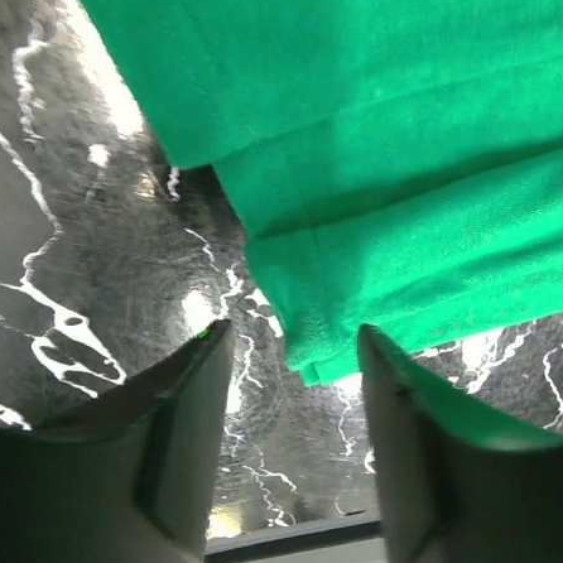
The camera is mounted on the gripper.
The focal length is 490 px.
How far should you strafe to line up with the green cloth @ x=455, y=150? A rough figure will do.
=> right 5 centimeters
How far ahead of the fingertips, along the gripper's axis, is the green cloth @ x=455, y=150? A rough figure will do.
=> 3 centimeters
